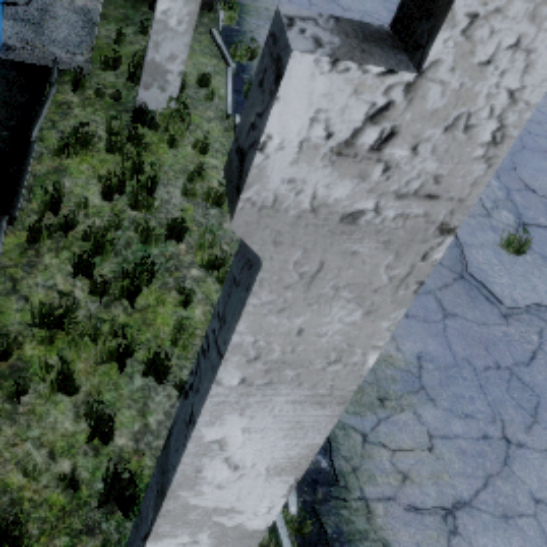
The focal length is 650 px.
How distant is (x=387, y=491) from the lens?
6.80 metres

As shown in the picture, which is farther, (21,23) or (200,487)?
(21,23)

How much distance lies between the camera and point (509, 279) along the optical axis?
9.46 meters

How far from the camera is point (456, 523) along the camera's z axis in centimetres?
684

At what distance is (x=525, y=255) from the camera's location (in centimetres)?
1009

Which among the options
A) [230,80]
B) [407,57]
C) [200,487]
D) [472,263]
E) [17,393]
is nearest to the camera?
[407,57]

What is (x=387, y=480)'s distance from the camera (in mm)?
6875

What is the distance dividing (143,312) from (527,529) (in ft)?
13.5

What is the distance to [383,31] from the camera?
77.8 inches

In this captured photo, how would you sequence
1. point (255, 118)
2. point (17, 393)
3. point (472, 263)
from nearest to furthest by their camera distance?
point (255, 118) < point (17, 393) < point (472, 263)

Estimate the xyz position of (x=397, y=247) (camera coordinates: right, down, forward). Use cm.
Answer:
(41, -11, 234)

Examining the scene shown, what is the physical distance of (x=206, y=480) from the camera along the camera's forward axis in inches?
134

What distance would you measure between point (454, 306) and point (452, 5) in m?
7.45

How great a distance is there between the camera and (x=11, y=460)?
5.73 metres

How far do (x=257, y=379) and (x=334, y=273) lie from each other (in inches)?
26.1

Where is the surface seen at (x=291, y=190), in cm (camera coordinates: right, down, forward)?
(5, -28, 209)

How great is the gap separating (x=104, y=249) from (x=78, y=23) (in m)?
4.14

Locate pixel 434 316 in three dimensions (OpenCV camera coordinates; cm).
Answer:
(190, 41, 861)

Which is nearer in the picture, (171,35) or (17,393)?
(17,393)

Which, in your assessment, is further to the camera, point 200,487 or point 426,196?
point 200,487

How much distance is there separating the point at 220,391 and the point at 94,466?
3.56m

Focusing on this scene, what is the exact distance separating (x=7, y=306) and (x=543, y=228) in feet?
26.1

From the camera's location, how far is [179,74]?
30.8 ft
